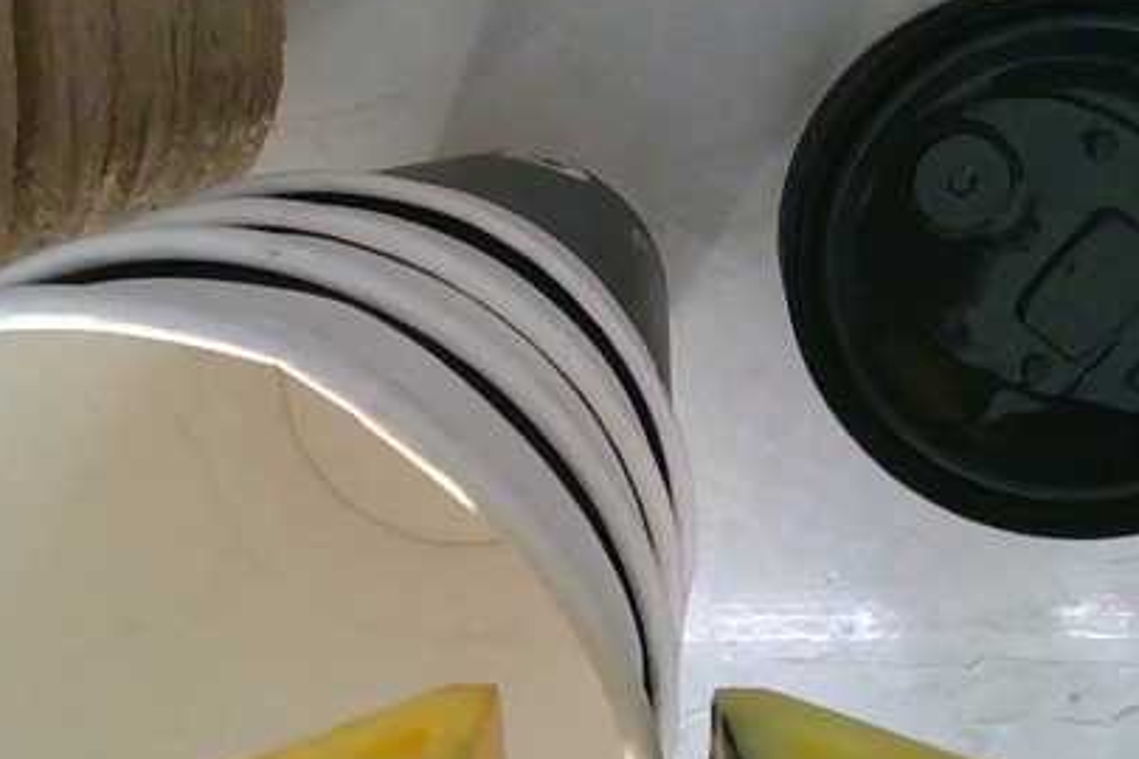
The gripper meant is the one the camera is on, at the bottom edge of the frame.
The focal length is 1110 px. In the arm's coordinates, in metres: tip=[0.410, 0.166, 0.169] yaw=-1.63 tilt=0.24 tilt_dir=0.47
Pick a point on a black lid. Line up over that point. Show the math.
Black lid: at (1089, 290)
Where the gripper would land: (606, 743)
Offset right in the picture ≈ 0.071 m
Offset up in the picture ≈ 0.014 m
Picture right, in the arm's axes = (cos(yaw), sin(yaw)) = (cos(-1.63), sin(-1.63)) = (-0.059, -0.998)
Picture up, in the arm's axes = (-sin(yaw), cos(yaw)) = (0.998, -0.059)
Move = offset right × picture right + offset up × picture up = 0.071 × (-0.059, -0.998) + 0.014 × (0.998, -0.059) = (0.010, -0.072) m
New position = tip + move = (0.410, 0.166) + (0.010, -0.072) = (0.420, 0.094) m
Length of the move = √(0.010² + (-0.072)²) = 0.073 m
Lined up before the move (within 0.02 m)? 0.073 ≥ 0.02, so no
